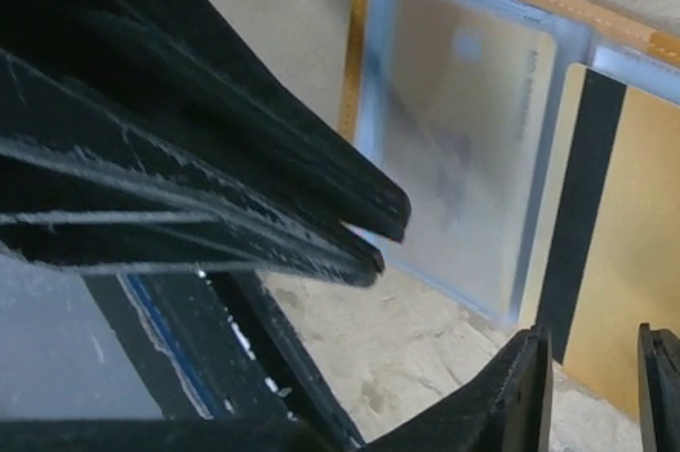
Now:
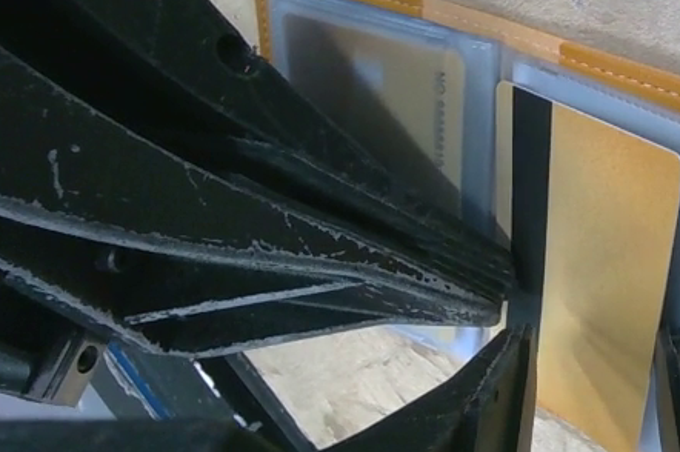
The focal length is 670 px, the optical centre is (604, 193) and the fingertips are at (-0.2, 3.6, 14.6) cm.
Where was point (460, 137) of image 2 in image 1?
[542, 114]
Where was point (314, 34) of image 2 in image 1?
[422, 10]
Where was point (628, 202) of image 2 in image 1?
out of view
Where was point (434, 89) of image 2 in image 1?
[525, 67]
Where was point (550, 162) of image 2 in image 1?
[614, 142]
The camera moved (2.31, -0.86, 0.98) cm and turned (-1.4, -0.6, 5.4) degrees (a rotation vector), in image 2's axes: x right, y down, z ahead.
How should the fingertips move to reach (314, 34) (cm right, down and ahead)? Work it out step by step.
Match in image 1: (422, 10)
Lens distortion: small
With the camera's turn undone = (422, 10) rotated by (1.4, 0.6, -5.4) degrees = (411, 11)
Parallax in x = 411 − 314 = 97 px
Pixels from centre = 411 − 604 = -193 px
Depth = (focal length × move right − pixels from centre × move ahead) / parallax = (670 × 2.31 − (-193) × 0.98) / 97 = (1547.7 − (-189.14)) / 97 = 1736.84 / 97 = 17.9 cm
Right of the camera = (x − centre x) × depth / focal length = (314 − 604) × 17.9 / 670 = -7.7 cm
Down from the camera = (y − centre y) × depth / focal length = (34 − 193) × 17.9 / 670 = -4.2 cm
Offset = (right, down, depth) − fingertips = (-7.7, -4.2, 17.9) − (-0.2, 3.6, 14.6) = (-7.5, -7.8, 3.3) cm
If I closed now, would that point be between the fingertips? no
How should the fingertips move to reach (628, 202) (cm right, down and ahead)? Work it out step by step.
Match in image 1: out of view, so can't triangulate
Depth by eye ≈ 14.4 cm
Right of the camera = (x − centre x) × depth / focal length = (628 − 604) × 14.4 / 670 = 0.5 cm
Down from the camera = (y − centre y) × depth / focal length = (202 − 193) × 14.4 / 670 = 0.2 cm
Offset = (right, down, depth) − fingertips = (0.5, 0.2, 14.4) − (-0.2, 3.6, 14.6) = (0.7, -3.4, -0.2) cm
If I closed now, would that point be between the fingertips? no
